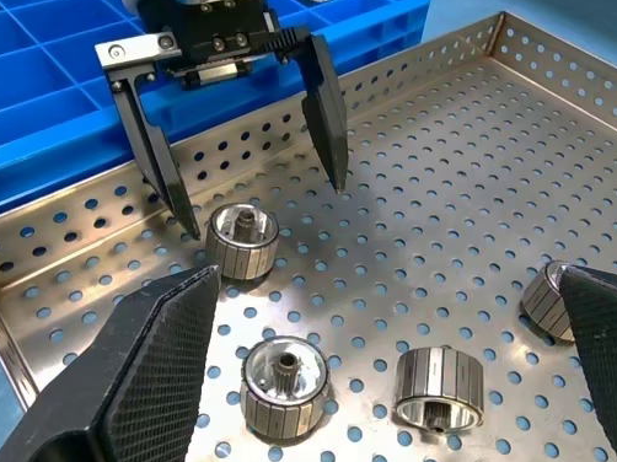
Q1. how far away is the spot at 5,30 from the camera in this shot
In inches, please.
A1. The spot at 5,30 sits about 13.0 inches away.

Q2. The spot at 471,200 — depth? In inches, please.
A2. Around 11.5 inches.

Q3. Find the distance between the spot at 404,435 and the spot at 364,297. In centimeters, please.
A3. It's about 6.9 centimeters.

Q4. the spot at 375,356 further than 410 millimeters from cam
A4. no

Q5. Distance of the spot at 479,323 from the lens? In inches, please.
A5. About 9.4 inches from the camera.

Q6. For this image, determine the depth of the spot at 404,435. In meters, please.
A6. That's 0.204 meters.

